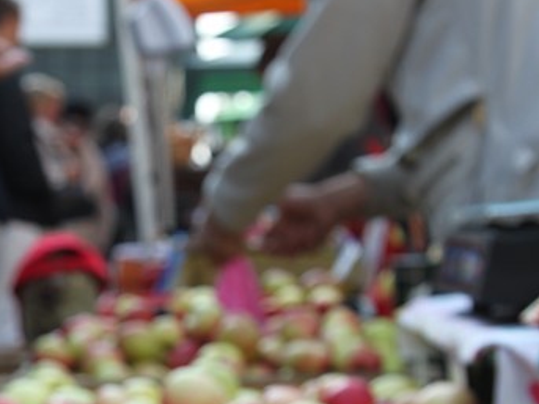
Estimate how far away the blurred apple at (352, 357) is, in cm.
311.9
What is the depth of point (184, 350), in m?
3.406
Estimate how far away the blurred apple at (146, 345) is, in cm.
349.4
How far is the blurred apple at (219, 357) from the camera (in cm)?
325.6
